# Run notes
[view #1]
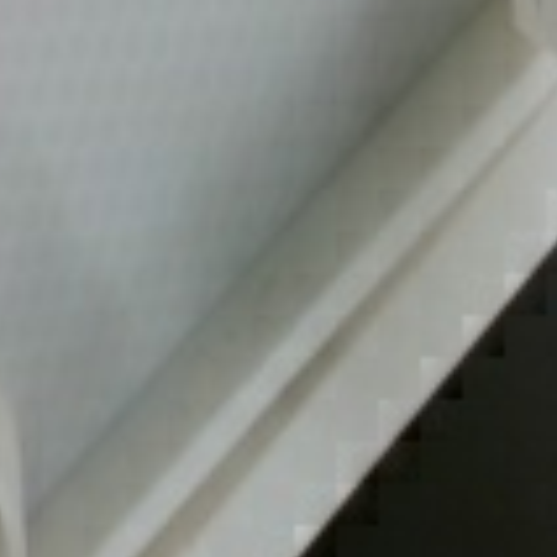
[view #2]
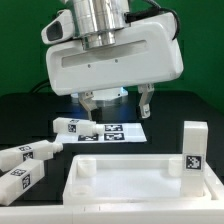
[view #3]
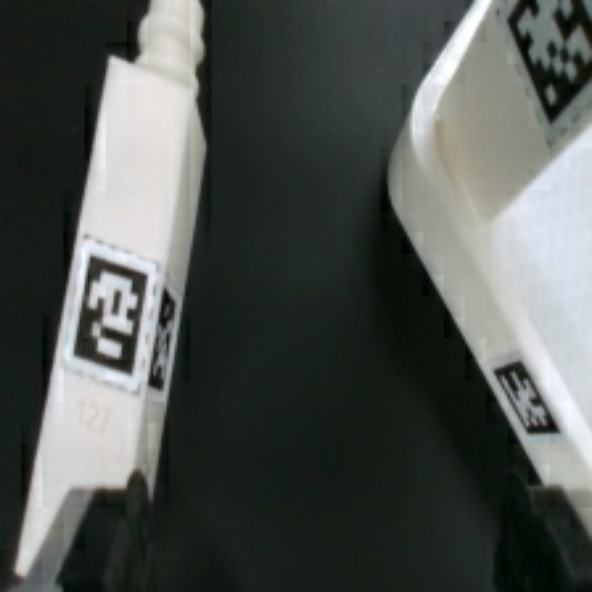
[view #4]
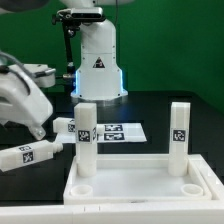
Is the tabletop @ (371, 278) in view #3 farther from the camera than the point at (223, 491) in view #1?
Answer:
nope
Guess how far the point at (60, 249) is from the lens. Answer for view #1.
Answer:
20.0 centimeters
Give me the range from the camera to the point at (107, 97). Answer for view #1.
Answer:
19.6 centimeters
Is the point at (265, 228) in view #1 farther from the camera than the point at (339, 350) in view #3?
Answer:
yep
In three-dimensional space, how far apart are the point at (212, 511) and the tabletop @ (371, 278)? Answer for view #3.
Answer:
8.3 centimeters
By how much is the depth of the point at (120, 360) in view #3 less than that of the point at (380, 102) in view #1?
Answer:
8.4 centimeters
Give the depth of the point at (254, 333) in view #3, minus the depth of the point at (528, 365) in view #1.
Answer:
-8.4 centimeters
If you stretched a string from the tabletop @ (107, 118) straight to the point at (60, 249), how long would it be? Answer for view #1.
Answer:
2.2 centimeters
